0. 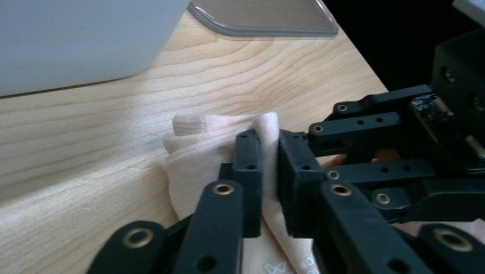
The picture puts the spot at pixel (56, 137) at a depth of 10.7 centimeters.
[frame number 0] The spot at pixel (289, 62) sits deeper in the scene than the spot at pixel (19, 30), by 19.0 centimeters.
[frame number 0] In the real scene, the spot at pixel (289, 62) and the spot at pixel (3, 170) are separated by 24.2 centimeters, point to point.
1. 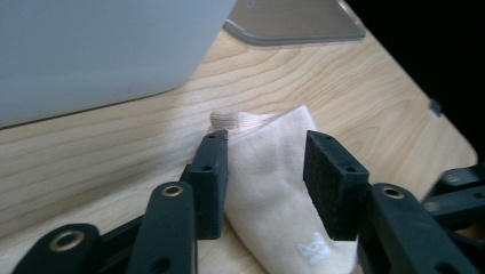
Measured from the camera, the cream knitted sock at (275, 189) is 10.3 centimeters away.
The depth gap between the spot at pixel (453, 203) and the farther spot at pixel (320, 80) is 13.1 centimeters.
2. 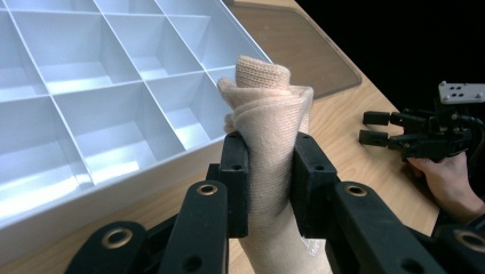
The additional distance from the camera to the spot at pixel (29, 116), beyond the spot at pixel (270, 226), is 6.6 centimeters.
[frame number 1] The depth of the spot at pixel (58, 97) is 9.6 centimeters.
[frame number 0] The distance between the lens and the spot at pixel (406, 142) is 13.3 centimeters.
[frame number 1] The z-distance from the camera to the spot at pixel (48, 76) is 8.4 centimeters.
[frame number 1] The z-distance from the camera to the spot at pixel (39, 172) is 9.7 centimeters.
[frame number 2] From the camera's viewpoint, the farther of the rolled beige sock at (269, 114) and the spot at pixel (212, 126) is the spot at pixel (212, 126).
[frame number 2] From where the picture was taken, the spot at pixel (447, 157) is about 36.0 centimeters away.
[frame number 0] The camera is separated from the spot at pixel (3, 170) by 9.2 centimeters.
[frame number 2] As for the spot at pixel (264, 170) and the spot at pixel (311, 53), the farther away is the spot at pixel (311, 53).
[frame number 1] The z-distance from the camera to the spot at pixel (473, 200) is 12.1 centimeters.
